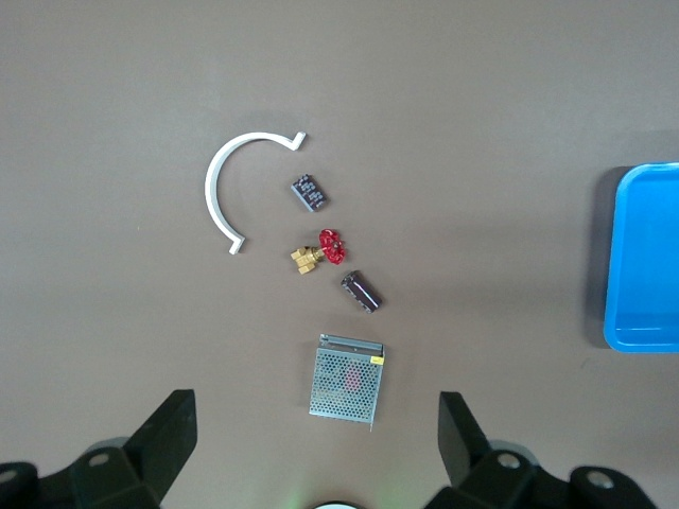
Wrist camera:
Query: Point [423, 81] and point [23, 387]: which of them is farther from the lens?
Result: point [23, 387]
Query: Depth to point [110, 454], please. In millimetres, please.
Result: 107
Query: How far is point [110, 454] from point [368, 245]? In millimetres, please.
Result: 511
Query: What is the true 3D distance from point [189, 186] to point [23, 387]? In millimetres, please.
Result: 455
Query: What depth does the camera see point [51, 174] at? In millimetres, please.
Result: 610
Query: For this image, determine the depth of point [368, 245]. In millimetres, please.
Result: 603
